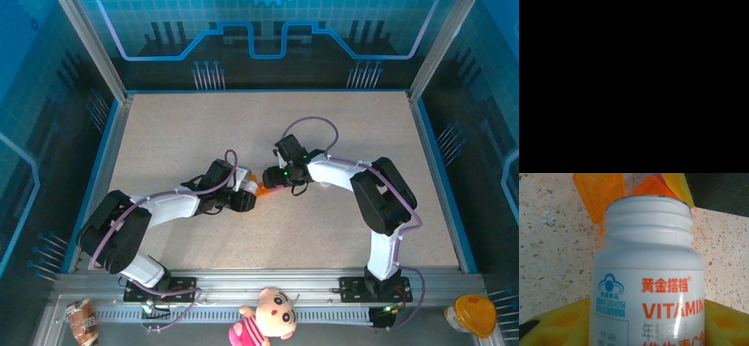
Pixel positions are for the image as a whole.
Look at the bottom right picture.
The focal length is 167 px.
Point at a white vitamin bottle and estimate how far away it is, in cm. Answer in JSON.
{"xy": [647, 269], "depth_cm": 4.9}
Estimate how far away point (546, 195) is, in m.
0.11
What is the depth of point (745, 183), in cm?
7.1
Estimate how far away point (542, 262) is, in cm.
10.6
